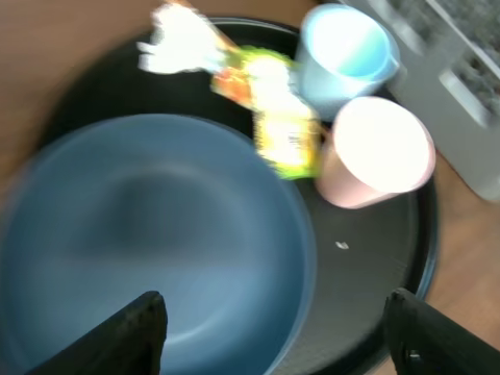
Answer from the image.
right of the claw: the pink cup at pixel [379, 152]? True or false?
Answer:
true
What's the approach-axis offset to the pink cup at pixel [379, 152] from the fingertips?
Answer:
6.6 inches.
